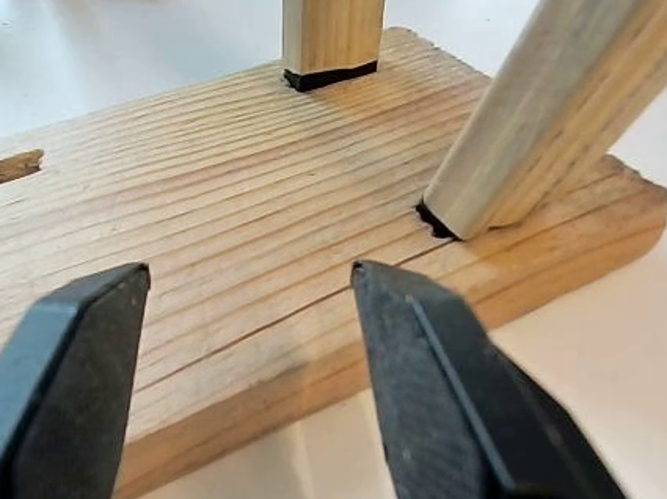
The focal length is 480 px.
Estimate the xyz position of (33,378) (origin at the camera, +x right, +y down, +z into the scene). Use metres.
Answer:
(-0.039, 0.017, 0.057)

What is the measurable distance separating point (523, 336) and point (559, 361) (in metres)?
0.011

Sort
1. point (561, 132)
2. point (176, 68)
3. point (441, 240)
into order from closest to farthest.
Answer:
point (561, 132) → point (441, 240) → point (176, 68)

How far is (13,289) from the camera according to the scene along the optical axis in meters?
0.117

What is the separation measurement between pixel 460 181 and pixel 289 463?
83 mm

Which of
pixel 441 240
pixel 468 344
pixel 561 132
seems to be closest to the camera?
pixel 468 344

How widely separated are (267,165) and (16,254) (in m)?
0.080

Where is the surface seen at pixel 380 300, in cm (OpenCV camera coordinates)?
(0.8, 0.9, 9.0)

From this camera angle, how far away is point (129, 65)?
0.818 feet

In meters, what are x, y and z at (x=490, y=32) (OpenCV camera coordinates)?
(0.083, -0.117, 0.270)

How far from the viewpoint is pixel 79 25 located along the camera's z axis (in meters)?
0.280

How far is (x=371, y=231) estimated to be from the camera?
13.8 centimetres

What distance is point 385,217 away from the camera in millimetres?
141

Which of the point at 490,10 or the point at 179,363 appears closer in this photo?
the point at 179,363

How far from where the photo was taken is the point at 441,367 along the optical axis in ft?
0.220

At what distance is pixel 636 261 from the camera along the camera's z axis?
0.550 ft

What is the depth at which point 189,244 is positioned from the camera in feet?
0.430

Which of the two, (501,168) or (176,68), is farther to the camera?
(176,68)

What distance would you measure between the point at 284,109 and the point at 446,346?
130mm

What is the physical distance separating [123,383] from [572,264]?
0.121m

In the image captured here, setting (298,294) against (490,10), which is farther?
(490,10)

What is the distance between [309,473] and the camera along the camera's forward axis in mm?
119

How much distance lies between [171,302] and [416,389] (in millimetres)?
70
